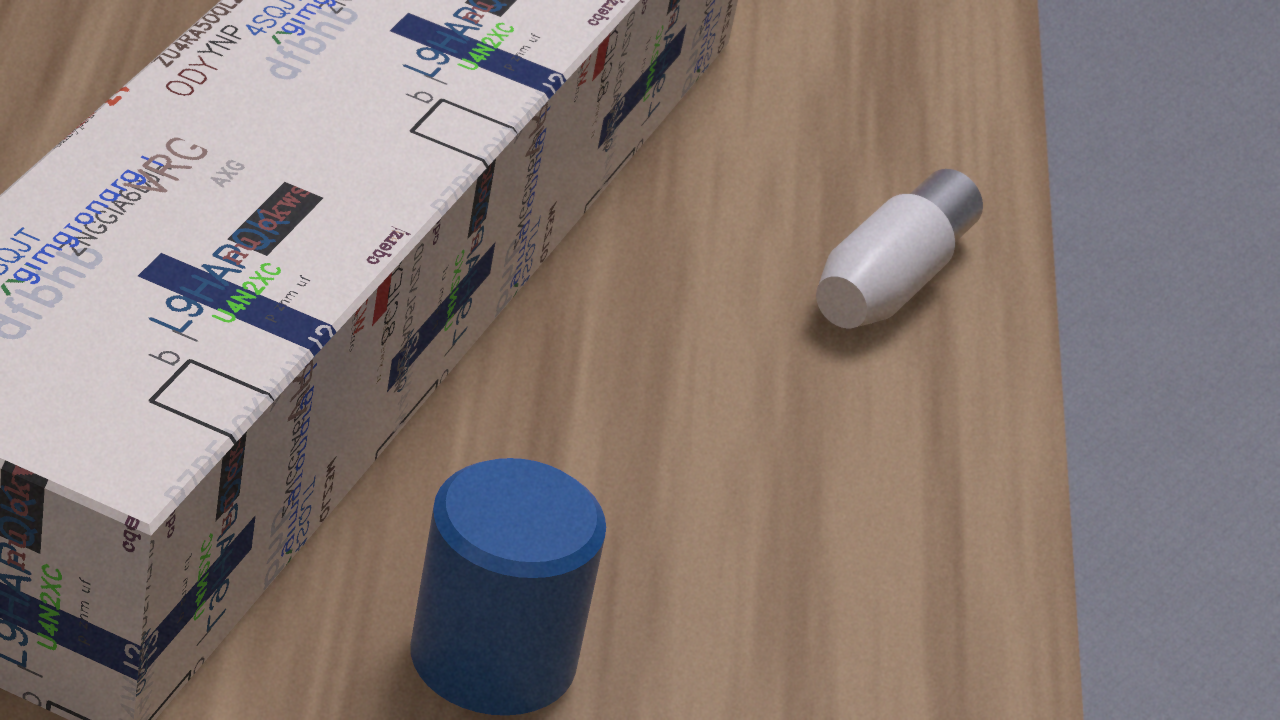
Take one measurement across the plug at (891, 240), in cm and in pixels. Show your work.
Physical size ~ 1.3 cm
Opposite edges: (869, 217), (928, 280)
Size in the image = sqrt((928 - 869)**2 + (280 - 217)**2) = 86 px
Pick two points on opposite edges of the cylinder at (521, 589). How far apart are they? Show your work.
Physical size ~ 2.2 cm
Opposite edges: (423, 571), (590, 602)
Size in the image = sqrt((590 - 423)**2 + (602 - 571)**2) = 170 px
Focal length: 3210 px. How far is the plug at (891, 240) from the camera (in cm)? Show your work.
Depth = focal length * physical size / size in the image = 3210 * 1.3 / 86 = 48.5 cm
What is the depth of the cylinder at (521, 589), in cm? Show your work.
Depth = focal length * physical size / size in the image = 3210 * 2.2 / 170 = 41.5 cm
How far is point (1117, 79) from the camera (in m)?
2.331
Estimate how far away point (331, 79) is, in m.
0.452
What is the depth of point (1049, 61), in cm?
233.4
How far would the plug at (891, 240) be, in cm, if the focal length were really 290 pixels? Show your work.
Depth = focal length * physical size / size in the image = 290 * 1.3 / 86 = 4.4 cm
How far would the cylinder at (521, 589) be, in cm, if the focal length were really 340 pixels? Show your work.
Depth = focal length * physical size / size in the image = 340 * 2.2 / 170 = 4.4 cm
